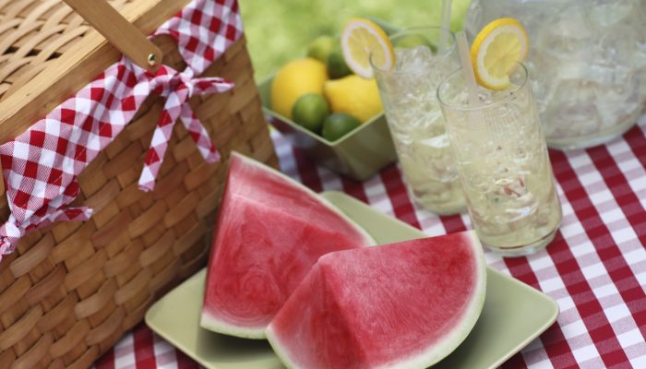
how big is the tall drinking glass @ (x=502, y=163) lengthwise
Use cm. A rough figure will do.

14 cm

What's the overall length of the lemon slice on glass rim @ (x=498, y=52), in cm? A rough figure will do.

5 cm

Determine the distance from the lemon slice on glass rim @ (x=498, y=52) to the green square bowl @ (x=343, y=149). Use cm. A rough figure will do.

21 cm

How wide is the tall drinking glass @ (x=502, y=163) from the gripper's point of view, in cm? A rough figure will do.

7 cm

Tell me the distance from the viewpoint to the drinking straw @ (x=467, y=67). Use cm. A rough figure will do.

105 cm

